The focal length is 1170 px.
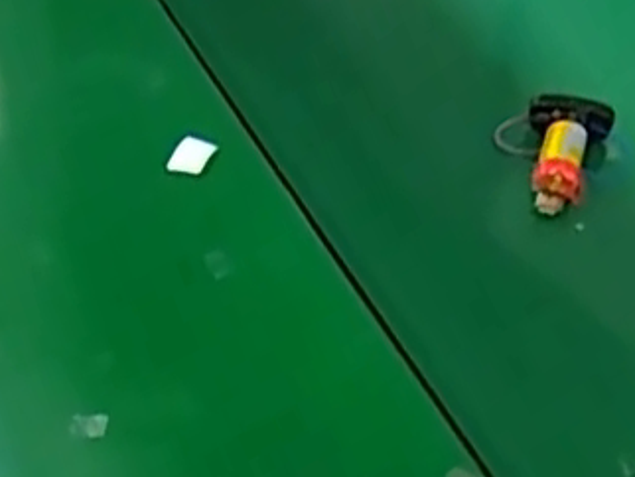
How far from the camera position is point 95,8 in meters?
0.564

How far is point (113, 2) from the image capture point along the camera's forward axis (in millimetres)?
567

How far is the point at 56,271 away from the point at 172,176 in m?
0.065

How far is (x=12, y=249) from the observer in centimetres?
44.8

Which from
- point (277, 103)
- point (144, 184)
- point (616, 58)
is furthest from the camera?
point (277, 103)

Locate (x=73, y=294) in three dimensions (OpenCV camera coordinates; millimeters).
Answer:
(-94, 22, 443)

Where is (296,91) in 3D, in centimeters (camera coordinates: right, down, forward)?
(-1.0, -7.3, 58.0)

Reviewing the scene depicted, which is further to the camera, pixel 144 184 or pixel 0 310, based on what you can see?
pixel 144 184

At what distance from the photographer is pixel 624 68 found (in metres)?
0.524

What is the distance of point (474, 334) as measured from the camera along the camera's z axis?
482 mm

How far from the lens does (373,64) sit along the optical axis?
1.861ft

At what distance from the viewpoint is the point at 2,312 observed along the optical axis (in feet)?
1.416

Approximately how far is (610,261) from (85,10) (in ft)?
0.903

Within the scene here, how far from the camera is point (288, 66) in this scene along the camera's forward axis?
1.922 ft

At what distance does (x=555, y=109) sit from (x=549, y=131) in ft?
0.040

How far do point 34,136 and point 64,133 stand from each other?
1.3cm

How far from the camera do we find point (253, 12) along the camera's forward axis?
1.954 feet

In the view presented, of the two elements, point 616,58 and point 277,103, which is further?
point 277,103

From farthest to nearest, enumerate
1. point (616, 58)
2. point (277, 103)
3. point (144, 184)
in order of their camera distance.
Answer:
1. point (277, 103)
2. point (616, 58)
3. point (144, 184)

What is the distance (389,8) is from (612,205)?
0.160 metres

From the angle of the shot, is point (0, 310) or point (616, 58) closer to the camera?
point (0, 310)

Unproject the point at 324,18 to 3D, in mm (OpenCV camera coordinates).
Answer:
(3, -111, 587)

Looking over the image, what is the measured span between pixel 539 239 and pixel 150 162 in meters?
0.160
